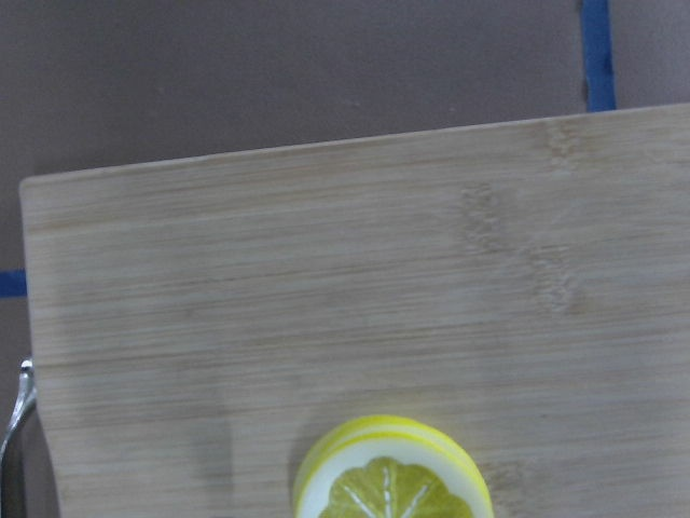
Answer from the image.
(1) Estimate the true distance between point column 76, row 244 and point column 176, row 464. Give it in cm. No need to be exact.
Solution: ~9 centimeters
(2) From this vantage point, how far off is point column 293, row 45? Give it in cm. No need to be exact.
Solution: ~19 centimeters
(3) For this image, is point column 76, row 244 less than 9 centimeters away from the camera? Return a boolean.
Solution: false
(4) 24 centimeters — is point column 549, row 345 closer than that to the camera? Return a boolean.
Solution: true
